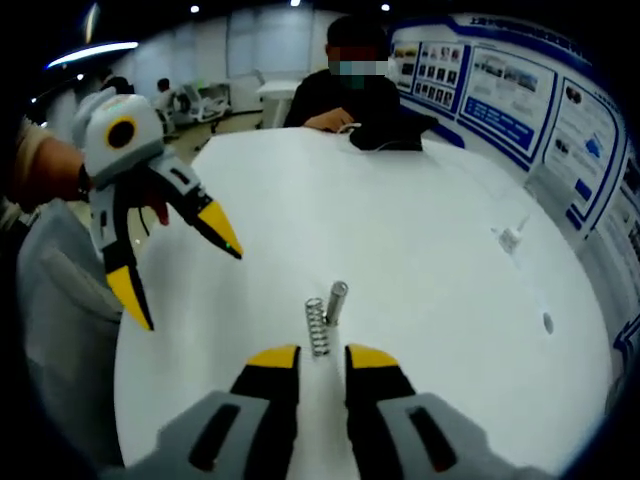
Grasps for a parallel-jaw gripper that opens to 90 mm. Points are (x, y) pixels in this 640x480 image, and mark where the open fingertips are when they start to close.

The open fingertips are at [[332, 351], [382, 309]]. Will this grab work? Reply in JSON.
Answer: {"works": false, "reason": "misses"}

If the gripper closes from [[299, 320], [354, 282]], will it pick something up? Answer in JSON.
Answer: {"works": true}

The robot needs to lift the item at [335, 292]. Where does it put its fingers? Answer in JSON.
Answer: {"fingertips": [[307, 289], [354, 333]]}

